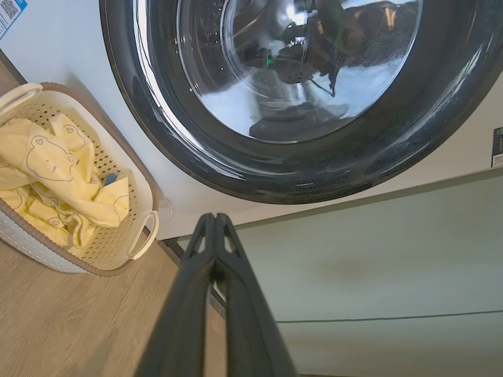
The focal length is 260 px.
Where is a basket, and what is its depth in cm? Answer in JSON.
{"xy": [35, 101], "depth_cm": 38.8}
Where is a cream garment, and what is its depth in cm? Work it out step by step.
Location: (33, 158)
Opposite edges: (2, 125), (102, 225)
Size in the image = sqrt((102 - 2)^2 + (225 - 125)^2) = 141 px
True size ≈ 21.6 cm
Depth = focal length * true size / size in the image = 260 * 21.6 / 141 = 39.8 cm
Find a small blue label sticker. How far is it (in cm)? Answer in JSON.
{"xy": [0, 21], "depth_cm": 42.7}
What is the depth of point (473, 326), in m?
0.628
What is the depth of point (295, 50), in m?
0.372
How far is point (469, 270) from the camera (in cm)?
52.2
